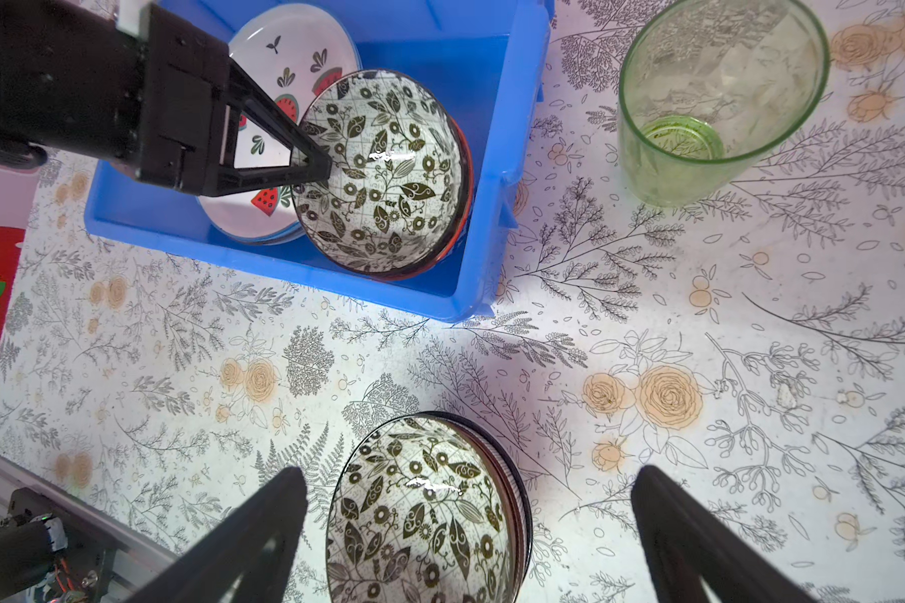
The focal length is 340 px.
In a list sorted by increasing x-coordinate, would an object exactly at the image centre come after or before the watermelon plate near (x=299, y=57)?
After.

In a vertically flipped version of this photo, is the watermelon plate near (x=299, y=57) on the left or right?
Left.

